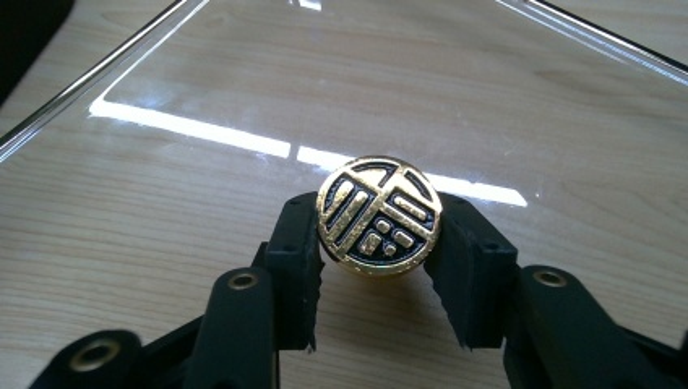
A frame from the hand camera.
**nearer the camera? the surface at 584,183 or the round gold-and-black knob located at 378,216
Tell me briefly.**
the round gold-and-black knob located at 378,216

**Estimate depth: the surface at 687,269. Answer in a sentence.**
It's 124 mm away.

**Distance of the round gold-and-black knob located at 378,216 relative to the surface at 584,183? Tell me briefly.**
Close to 100 mm.

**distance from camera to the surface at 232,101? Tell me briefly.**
160 mm from the camera.

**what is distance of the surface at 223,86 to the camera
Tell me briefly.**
Looks like 163 mm.

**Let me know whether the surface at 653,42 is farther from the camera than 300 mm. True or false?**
false

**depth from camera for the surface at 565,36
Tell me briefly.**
Close to 170 mm.

